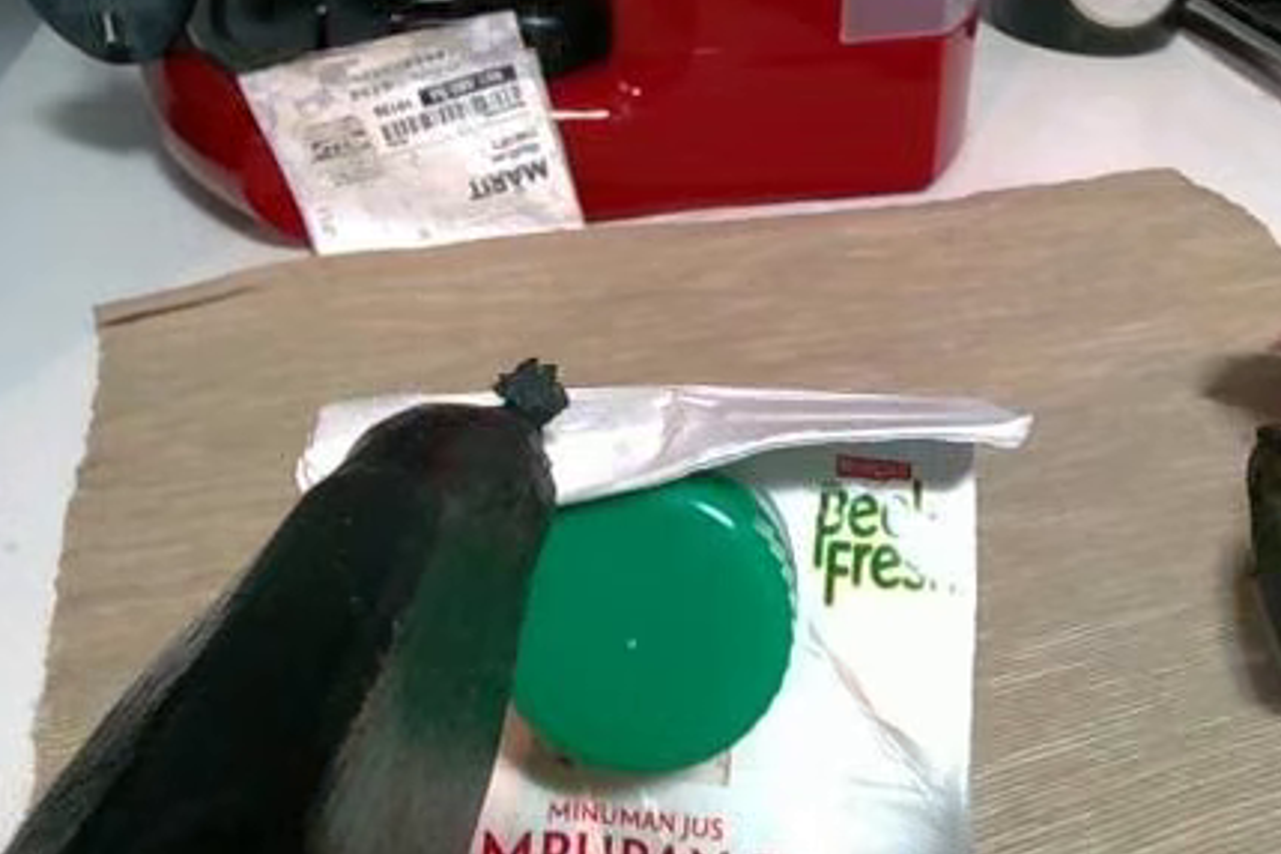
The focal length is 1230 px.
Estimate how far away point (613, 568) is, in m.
0.114
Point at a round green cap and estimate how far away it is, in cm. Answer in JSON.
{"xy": [652, 619], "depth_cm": 11.4}
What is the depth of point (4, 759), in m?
0.204
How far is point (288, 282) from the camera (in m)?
0.326
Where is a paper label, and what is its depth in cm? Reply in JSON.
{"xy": [419, 132], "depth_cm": 33.4}
